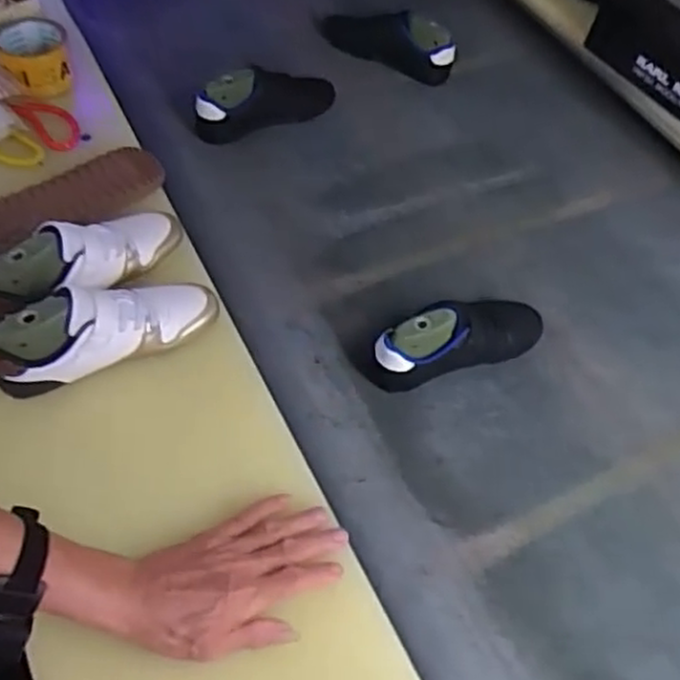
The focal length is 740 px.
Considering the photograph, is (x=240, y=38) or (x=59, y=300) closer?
(x=59, y=300)

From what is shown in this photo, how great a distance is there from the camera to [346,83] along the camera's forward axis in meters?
1.168

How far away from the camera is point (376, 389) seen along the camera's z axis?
2.666 ft

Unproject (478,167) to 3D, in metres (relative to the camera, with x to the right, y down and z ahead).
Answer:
(0.199, -0.248, 1.070)

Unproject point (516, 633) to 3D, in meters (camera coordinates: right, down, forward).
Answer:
(0.160, 0.267, 0.684)

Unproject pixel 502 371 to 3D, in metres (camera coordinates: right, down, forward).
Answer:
(0.185, 0.036, 0.848)

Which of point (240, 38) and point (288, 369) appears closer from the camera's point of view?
point (288, 369)

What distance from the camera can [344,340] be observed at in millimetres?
838

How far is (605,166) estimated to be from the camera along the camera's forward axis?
112.0 centimetres

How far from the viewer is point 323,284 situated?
882 mm

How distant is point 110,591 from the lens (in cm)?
53.2

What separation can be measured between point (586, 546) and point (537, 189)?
534 millimetres

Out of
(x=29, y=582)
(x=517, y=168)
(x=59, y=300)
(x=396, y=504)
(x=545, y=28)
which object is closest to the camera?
(x=29, y=582)

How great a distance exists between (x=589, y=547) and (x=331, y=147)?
61.1 cm

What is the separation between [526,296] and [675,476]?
0.854 ft

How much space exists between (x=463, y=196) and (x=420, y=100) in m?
0.212

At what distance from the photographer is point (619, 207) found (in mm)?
1066

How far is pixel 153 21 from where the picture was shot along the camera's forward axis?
1.139 metres

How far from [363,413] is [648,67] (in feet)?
2.442

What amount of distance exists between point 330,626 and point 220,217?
493 millimetres

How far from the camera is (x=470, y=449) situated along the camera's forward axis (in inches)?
31.01

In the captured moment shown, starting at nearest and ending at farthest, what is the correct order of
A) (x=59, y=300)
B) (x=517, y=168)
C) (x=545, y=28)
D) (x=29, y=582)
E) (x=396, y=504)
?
(x=29, y=582), (x=59, y=300), (x=396, y=504), (x=517, y=168), (x=545, y=28)

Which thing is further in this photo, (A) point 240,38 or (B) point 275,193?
(A) point 240,38
